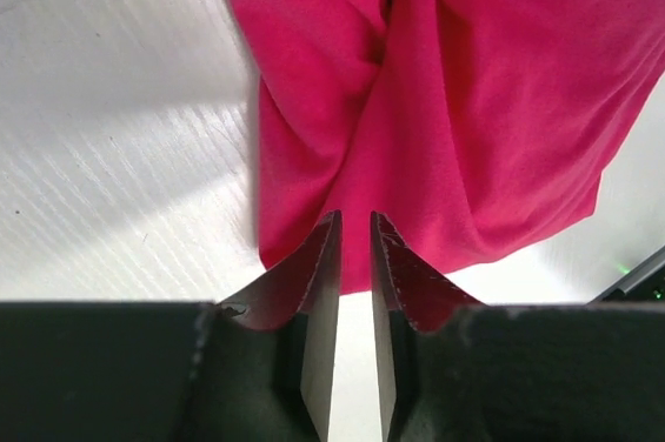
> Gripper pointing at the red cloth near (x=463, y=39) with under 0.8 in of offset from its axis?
no
